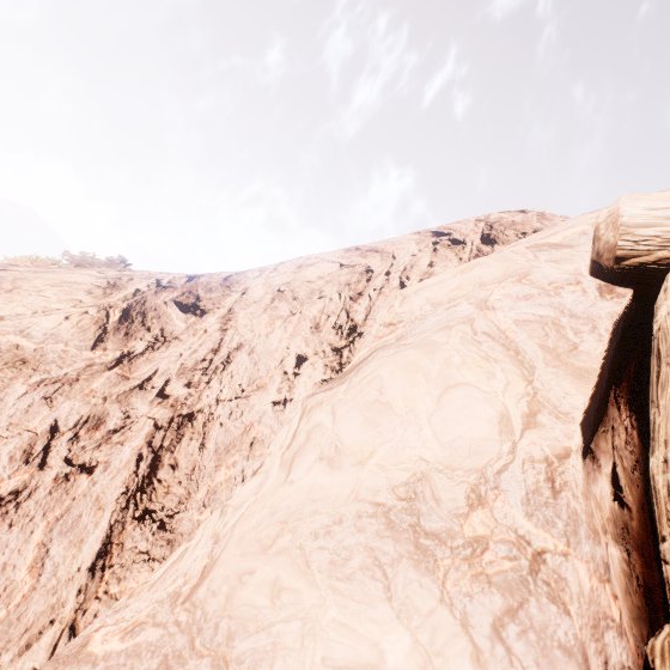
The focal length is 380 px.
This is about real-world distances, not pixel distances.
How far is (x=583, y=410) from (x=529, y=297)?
647 mm

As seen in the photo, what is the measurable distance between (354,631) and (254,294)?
109 inches

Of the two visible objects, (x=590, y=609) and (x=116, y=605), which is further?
(x=116, y=605)

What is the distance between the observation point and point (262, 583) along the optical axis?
2.46 ft

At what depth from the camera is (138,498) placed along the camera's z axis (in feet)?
5.78

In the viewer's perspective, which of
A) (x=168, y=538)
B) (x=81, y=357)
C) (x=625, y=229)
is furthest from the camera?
(x=81, y=357)

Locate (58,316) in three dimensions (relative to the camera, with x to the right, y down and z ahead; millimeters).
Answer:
(-1699, -115, 2425)

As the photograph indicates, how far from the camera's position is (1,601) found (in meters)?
1.34

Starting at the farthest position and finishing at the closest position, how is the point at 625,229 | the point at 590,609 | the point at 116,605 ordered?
the point at 625,229 → the point at 116,605 → the point at 590,609

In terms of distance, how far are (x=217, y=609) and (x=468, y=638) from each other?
47cm

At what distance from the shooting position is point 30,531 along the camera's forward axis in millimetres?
1524

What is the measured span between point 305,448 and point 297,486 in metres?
0.18

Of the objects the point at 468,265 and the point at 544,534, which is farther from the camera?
the point at 468,265

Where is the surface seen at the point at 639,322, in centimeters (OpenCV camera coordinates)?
(146, -6, 178)

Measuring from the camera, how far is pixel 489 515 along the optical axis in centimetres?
80

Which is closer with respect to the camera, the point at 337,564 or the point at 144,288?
the point at 337,564

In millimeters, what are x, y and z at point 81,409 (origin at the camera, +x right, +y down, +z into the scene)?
(-1277, 378, 1998)

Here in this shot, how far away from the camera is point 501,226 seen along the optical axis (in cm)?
392

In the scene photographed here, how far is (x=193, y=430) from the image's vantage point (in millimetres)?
2077

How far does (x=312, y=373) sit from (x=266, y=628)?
189 cm

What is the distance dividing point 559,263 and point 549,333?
649 millimetres

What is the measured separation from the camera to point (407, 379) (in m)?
1.19

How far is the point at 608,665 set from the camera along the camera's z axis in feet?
2.20
